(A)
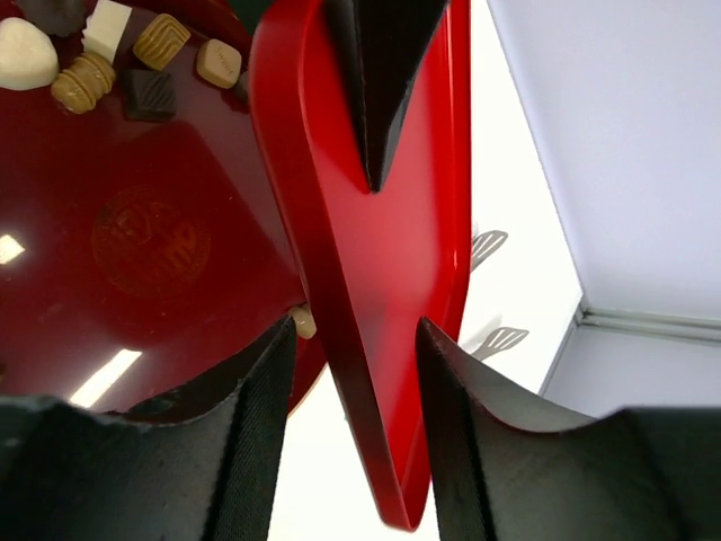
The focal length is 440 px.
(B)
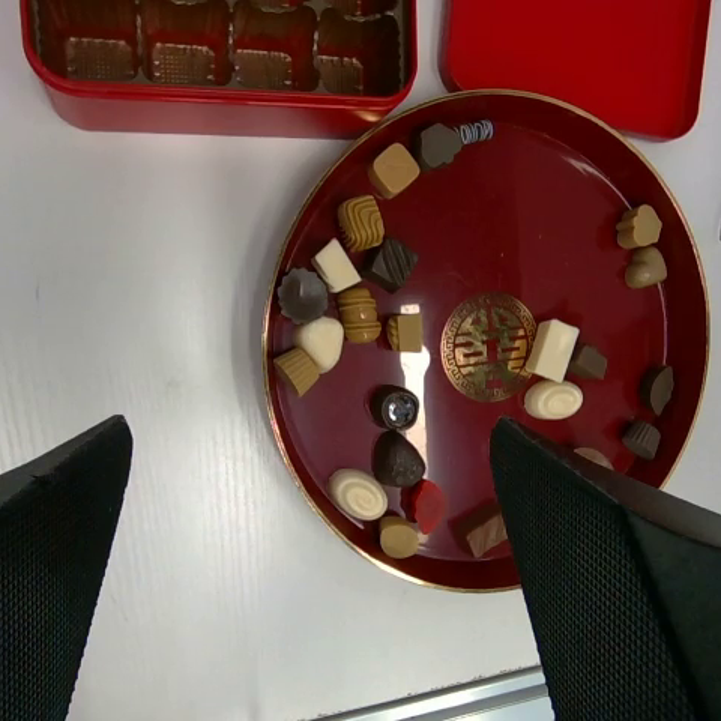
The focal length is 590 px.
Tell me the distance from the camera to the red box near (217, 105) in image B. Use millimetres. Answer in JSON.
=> {"estimate_mm": 282}
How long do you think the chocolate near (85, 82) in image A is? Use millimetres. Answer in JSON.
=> {"estimate_mm": 34}
